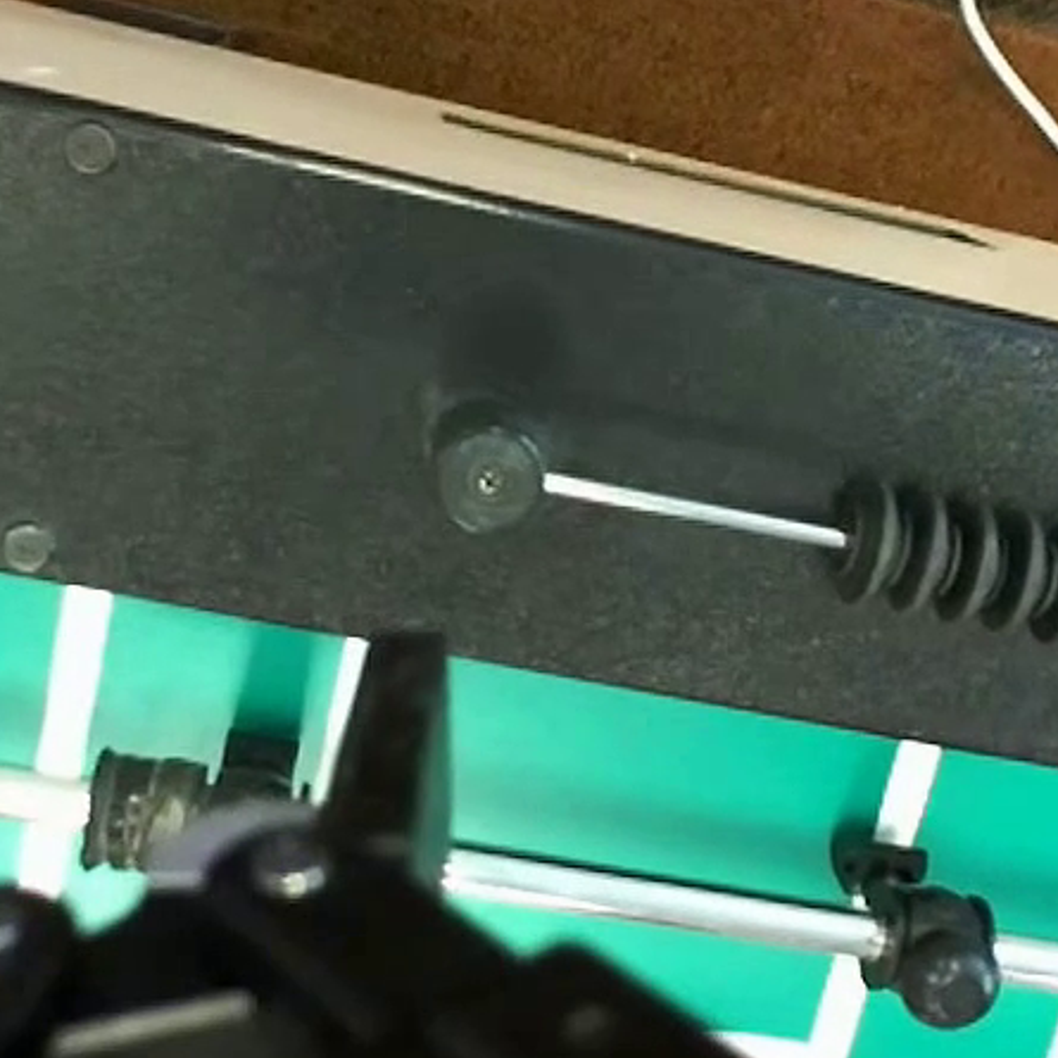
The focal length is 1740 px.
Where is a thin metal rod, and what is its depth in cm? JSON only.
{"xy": [581, 490], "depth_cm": 41.4}
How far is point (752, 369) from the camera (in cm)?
42.8
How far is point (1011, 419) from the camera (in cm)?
44.1
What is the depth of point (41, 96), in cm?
39.1
